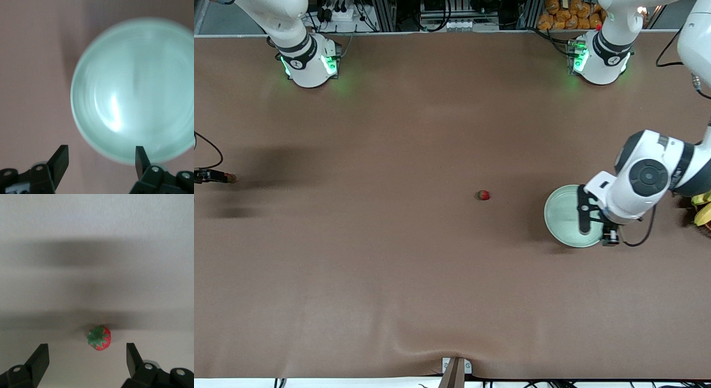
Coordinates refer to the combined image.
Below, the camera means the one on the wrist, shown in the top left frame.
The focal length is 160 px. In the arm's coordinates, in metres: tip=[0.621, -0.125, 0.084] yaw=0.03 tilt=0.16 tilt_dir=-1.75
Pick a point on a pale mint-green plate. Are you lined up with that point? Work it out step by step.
Pale mint-green plate: pixel (144, 91)
Spot straight below the gripper: (106, 124)
Error right in the image ≈ 0.058 m
Error up in the image ≈ 0.053 m
Image right, in the arm's axes = (cos(yaw), sin(yaw)) = (cos(0.03), sin(0.03)) = (1.000, 0.030)
Image up, in the arm's axes = (-sin(yaw), cos(yaw)) = (-0.030, 1.000)
Move = error right × image right + error up × image up = 0.058 × (1.000, 0.030) + 0.053 × (-0.030, 1.000) = (0.056, 0.055) m
Goal = tip + move = (0.621, -0.125) + (0.056, 0.055) = (0.677, -0.070) m
Length of the move = √(0.056² + 0.055²) = 0.078 m
Lined up (within 0.02 m)? 0.078 ≥ 0.02, so no
